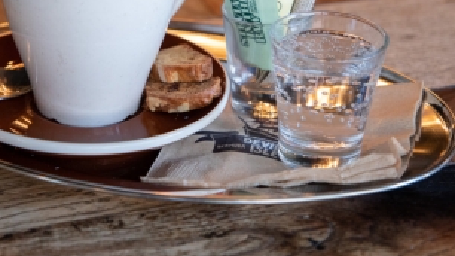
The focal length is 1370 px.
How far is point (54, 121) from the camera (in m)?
0.712
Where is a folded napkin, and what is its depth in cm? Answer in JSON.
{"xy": [260, 161], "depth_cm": 68.9}
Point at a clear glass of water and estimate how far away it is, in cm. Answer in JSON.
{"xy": [324, 85], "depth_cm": 67.2}
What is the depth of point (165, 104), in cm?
71.9
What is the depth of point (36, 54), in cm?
69.2
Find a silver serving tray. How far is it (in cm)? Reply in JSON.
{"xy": [128, 167], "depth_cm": 68.8}
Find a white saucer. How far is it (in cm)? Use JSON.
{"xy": [66, 137], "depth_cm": 69.2}
